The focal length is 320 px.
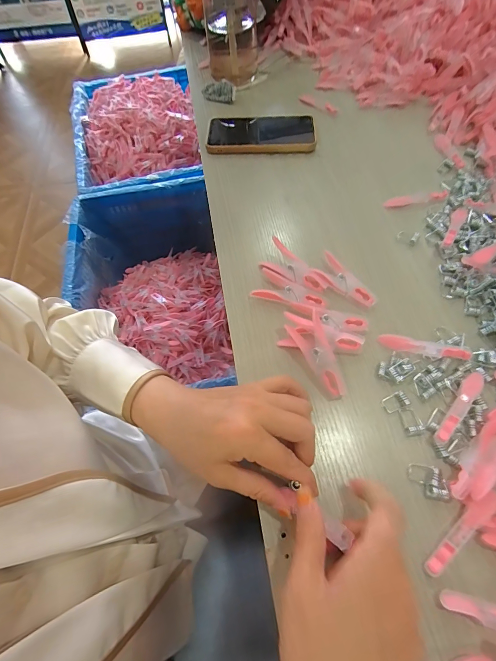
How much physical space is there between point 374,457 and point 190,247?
3.195 ft

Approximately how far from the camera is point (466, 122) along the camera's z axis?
1.475ft

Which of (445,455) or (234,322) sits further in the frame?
(234,322)

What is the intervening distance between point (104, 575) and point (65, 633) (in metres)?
0.043

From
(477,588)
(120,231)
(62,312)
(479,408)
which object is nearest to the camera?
(477,588)

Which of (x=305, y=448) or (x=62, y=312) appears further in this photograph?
(x=62, y=312)

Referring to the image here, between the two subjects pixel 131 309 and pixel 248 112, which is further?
pixel 131 309

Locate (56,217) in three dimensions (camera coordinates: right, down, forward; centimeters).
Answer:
(-87.2, -51.5, 144.4)

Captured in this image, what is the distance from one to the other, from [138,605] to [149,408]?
14.2 centimetres

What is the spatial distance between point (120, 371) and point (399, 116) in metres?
0.551

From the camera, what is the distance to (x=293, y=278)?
0.343m

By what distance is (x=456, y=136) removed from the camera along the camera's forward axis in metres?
0.450

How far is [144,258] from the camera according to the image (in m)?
1.098

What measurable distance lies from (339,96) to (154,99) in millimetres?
867

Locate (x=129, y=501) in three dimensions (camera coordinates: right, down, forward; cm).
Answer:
(-9.7, 14.0, 26.0)

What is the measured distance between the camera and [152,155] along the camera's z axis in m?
0.998

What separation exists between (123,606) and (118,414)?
13.2 centimetres

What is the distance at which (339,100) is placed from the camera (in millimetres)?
518

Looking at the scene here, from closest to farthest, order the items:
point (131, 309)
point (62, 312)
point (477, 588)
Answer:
1. point (477, 588)
2. point (62, 312)
3. point (131, 309)

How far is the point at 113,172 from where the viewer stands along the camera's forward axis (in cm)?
103.6

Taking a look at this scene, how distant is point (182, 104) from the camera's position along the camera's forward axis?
1.114 metres

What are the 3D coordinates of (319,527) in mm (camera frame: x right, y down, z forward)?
(45, 124, 201)

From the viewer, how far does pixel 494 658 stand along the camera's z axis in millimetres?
207
